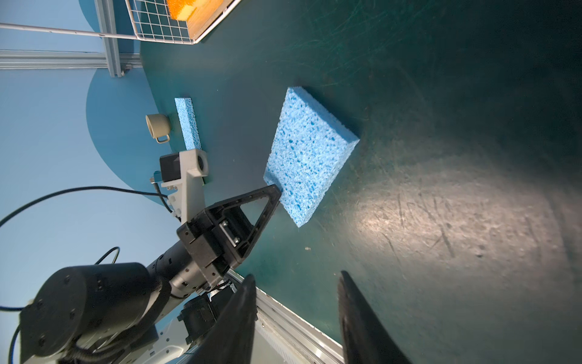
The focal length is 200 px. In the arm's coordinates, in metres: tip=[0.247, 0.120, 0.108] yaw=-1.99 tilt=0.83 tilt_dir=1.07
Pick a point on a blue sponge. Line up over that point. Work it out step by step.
Blue sponge: pixel (314, 143)
Where the gripper would land: (391, 204)
Error right in the image ≈ -0.069 m
Error up in the image ≈ 0.034 m
Image right, in the arm's axes = (cos(yaw), sin(yaw)) = (cos(-1.99), sin(-1.99)) = (-0.407, -0.913)
Image up, in the arm's axes = (-sin(yaw), cos(yaw)) = (0.913, -0.407)
Move = error right × image right + error up × image up = -0.069 × (-0.407, -0.913) + 0.034 × (0.913, -0.407) = (0.059, 0.049) m
New position = tip + move = (0.247, 0.120) + (0.059, 0.049) = (0.306, 0.169) m
Length of the move = √(0.059² + 0.049²) = 0.077 m
Lined up before moving (within 0.02 m)? 0.077 ≥ 0.02, so no
